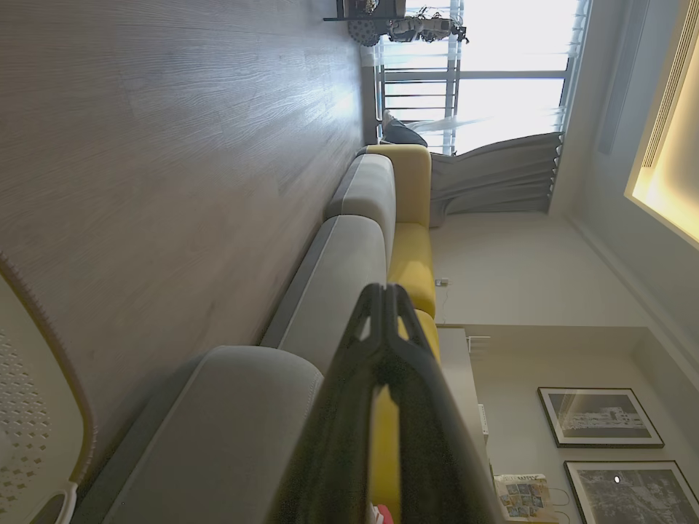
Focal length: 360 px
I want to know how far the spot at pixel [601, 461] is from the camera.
Somewhere near 1.80 m.
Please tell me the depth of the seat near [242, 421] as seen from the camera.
Close to 0.58 m.
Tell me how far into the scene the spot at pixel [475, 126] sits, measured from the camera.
I'd say 3.49 m.
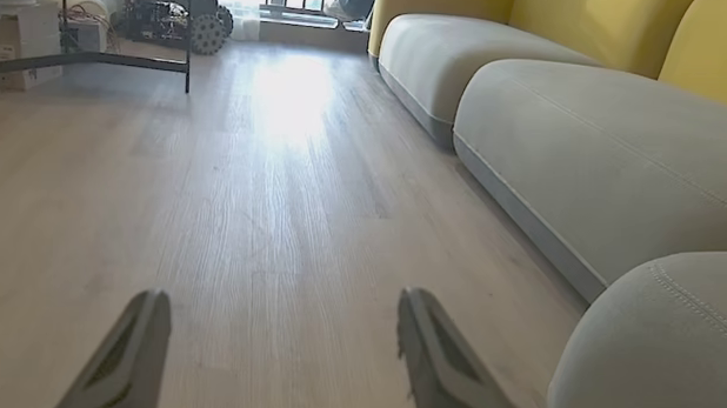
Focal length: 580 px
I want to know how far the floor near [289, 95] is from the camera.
Somewhere near 2.39 m.
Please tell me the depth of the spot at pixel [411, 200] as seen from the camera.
Close to 1.55 m.
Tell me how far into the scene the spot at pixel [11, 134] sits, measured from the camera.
I'd say 1.56 m.
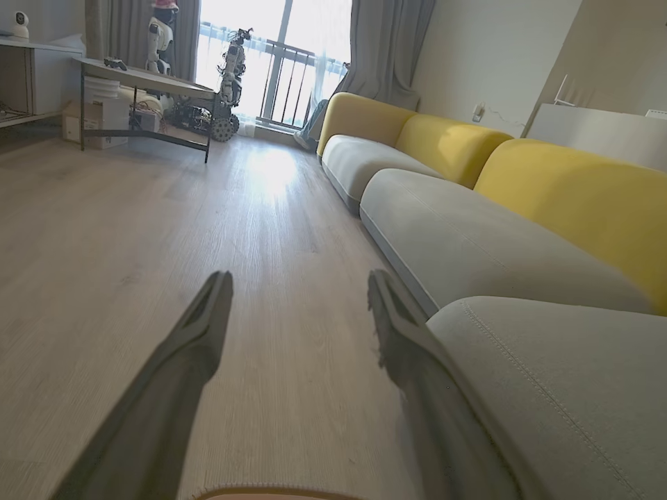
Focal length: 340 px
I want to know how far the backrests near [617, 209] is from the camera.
Somewhere near 1.15 m.
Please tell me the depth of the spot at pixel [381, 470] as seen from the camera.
Close to 0.64 m.
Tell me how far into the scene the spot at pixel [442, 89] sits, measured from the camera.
I'd say 2.87 m.
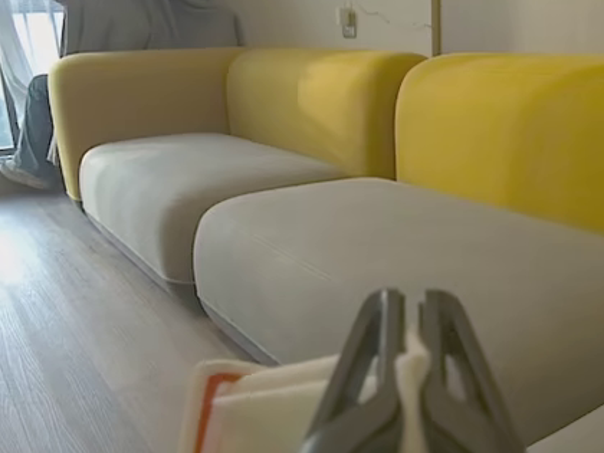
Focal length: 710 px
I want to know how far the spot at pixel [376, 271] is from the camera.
Somewhere near 1.15 m.
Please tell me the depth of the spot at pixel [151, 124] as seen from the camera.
Close to 2.78 m.
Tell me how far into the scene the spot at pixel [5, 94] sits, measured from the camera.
I'd say 3.51 m.
